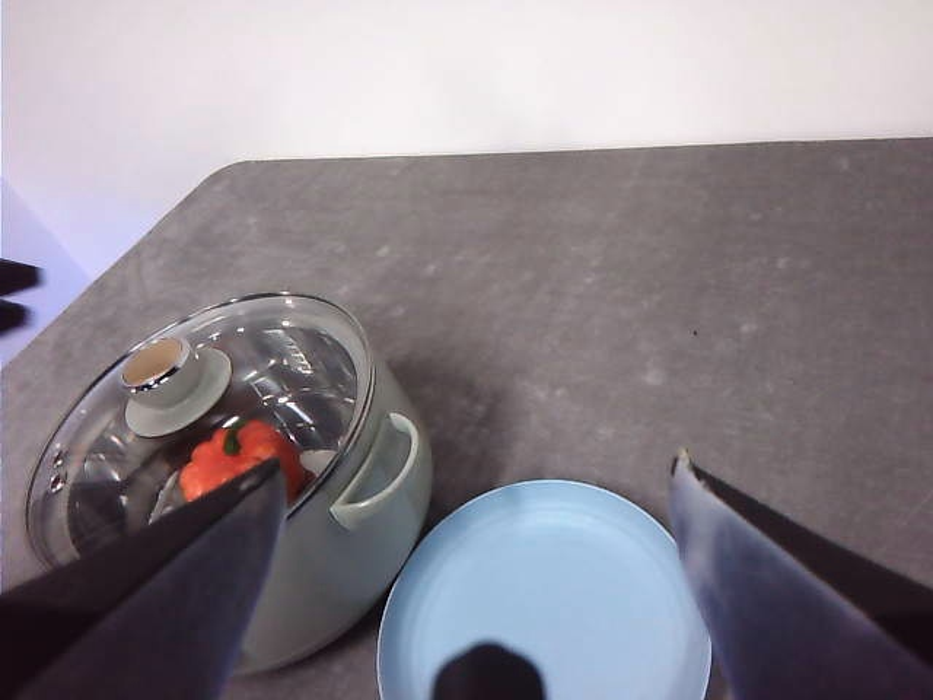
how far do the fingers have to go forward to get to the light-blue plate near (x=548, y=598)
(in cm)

The approach-axis offset between the TCP and the light-blue plate near (x=548, y=598) is 22.3 cm.

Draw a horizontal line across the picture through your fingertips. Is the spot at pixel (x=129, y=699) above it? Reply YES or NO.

NO.

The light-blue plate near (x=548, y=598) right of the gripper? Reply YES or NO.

YES.

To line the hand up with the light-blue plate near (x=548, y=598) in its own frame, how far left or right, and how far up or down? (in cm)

Aligning the claw with the light-blue plate near (x=548, y=598) in the end effector's frame takes 4.6 cm right and 23.3 cm down.

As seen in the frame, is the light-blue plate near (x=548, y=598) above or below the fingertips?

The light-blue plate near (x=548, y=598) appears below the fingertips in the frame.

